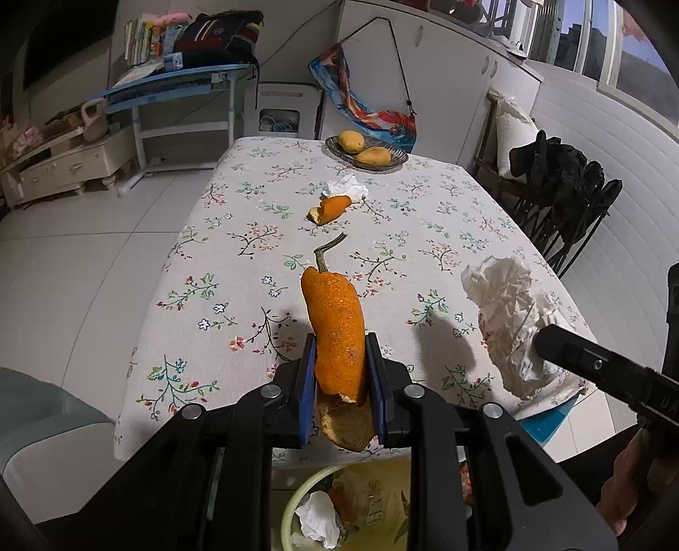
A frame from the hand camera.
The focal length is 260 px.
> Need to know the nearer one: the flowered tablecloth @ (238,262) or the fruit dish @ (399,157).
flowered tablecloth
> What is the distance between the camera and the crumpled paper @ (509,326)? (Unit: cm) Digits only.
11.2
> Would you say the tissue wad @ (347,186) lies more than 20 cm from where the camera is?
yes
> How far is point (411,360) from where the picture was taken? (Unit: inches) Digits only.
7.0
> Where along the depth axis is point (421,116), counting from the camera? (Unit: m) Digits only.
1.091
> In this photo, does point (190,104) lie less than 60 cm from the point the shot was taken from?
no
